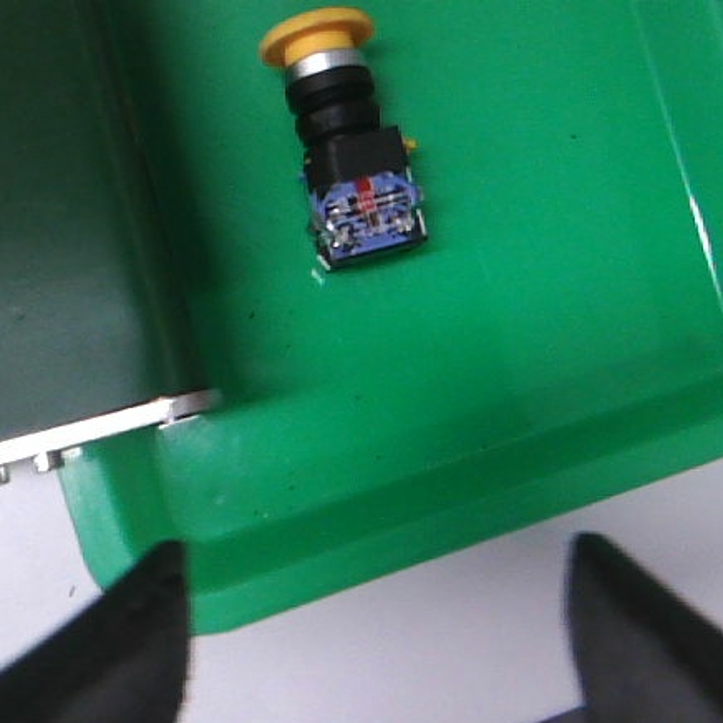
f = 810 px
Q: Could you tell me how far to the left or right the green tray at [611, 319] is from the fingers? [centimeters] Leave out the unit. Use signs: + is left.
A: -8.1
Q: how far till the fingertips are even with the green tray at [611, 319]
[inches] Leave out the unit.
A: 7.6
